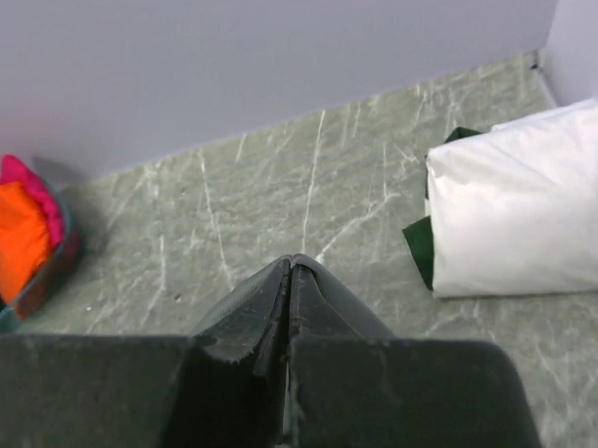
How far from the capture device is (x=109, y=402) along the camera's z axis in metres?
0.031

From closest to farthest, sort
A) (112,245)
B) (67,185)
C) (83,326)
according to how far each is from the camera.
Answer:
(83,326) < (112,245) < (67,185)

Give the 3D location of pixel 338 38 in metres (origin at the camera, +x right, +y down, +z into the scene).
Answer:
(0.057, -0.269, 0.552)

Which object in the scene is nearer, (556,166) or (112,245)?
(556,166)

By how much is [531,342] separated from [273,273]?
0.430 metres

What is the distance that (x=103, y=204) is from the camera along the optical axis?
747 mm

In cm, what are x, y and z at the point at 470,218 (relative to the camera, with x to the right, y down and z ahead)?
(20.8, -0.7, 46.1)

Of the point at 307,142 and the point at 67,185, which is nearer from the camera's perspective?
the point at 307,142

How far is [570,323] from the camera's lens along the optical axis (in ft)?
1.408

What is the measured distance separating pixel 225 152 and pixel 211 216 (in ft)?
0.424

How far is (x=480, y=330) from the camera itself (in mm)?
456

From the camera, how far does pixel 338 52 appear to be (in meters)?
0.573

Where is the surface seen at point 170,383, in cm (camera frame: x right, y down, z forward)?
(-1.1, 1.3, 3.2)

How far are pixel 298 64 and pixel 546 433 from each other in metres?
0.568

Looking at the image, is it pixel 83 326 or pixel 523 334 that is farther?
pixel 83 326

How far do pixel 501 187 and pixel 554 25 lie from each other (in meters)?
0.294

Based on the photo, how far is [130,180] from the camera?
75.0 centimetres

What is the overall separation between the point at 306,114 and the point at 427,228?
307 millimetres

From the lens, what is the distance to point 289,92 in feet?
2.085

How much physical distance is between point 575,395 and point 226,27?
2.008ft

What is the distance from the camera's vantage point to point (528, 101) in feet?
1.824

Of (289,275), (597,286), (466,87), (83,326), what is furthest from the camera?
(83,326)

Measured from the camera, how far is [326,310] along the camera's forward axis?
0.095m
